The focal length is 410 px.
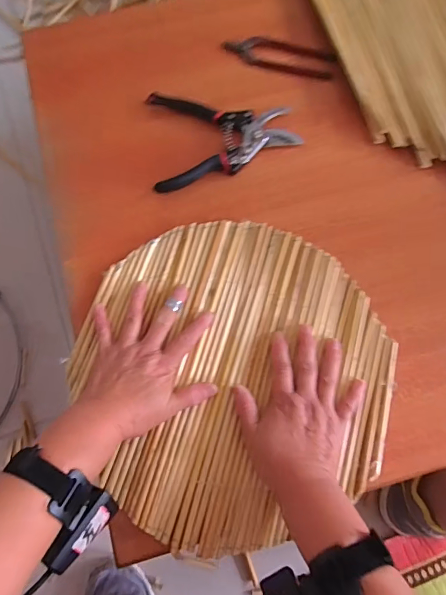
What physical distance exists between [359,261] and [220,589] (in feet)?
1.656

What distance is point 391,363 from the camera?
45.1cm

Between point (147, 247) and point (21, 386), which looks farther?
point (21, 386)

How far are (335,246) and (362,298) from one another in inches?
3.07

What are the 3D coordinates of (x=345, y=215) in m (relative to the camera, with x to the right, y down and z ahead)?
(0.152, -0.102, 0.506)

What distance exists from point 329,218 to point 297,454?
0.283 m

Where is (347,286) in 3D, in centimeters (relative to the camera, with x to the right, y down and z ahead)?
(14.3, -1.3, 46.9)

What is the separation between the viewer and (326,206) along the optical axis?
1.676ft

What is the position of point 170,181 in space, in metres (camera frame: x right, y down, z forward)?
(-0.065, -0.143, 0.503)

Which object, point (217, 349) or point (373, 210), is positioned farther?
point (373, 210)

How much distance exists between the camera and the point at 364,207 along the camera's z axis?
507mm

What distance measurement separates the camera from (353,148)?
531mm

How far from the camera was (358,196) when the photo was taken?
20.11 inches

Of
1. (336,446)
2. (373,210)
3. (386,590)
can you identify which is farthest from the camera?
(373,210)

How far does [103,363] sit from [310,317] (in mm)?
229

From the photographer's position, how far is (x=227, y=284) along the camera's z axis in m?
0.475

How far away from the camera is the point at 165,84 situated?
1.825 ft

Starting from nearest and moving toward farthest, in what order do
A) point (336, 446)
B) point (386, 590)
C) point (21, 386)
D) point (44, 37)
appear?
point (386, 590) < point (336, 446) < point (44, 37) < point (21, 386)

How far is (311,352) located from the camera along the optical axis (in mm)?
438

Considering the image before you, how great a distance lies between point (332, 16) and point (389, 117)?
17.2 cm

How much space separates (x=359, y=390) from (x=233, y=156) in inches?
12.47

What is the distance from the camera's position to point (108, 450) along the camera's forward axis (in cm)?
36.7

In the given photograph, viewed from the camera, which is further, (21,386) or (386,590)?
(21,386)
